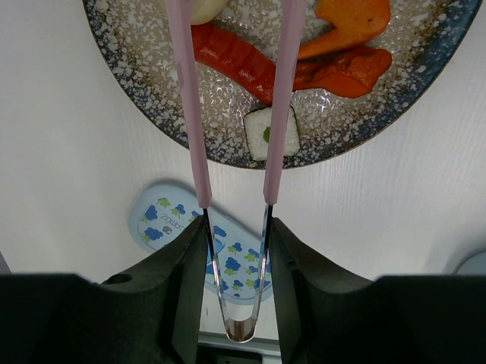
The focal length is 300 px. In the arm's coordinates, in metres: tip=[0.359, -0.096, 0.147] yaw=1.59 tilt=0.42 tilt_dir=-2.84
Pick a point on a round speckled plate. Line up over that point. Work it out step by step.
Round speckled plate: at (426, 30)
Where the gripper would land: (257, 153)
Error right in the image ≈ 0.113 m
Error up in the image ≈ 0.091 m
Image right, in the arm's axes = (cos(yaw), sin(yaw)) = (cos(1.59), sin(1.59)) = (-0.019, 1.000)
Image up, in the arm's axes = (-sin(yaw), cos(yaw)) = (-1.000, -0.019)
Move = error right · image right + error up · image up = 0.113 · (-0.019, 1.000) + 0.091 · (-1.000, -0.019) = (-0.093, 0.111) m
Goal = tip + move = (0.359, -0.096) + (-0.093, 0.111) = (0.266, 0.015) m
Distance to move = √((-0.093)² + 0.111²) = 0.145 m
Lined up before the move (within 0.02 m)? 0.145 ≥ 0.02, so no
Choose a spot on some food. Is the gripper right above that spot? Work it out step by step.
Food: at (257, 121)
Where the gripper would land: (257, 153)
Error right in the image ≈ -0.002 m
Error up in the image ≈ 0.024 m
Image right, in the arm's axes = (cos(yaw), sin(yaw)) = (cos(1.59), sin(1.59)) = (-0.019, 1.000)
Image up, in the arm's axes = (-sin(yaw), cos(yaw)) = (-1.000, -0.019)
Move = error right · image right + error up · image up = -0.002 · (-0.019, 1.000) + 0.024 · (-1.000, -0.019) = (-0.024, -0.002) m
Goal = tip + move = (0.359, -0.096) + (-0.024, -0.002) = (0.335, -0.098) m
Distance to move = √((-0.024)² + (-0.002)²) = 0.024 m
Lined up (within 0.02 m)? 0.024 ≥ 0.02, so no
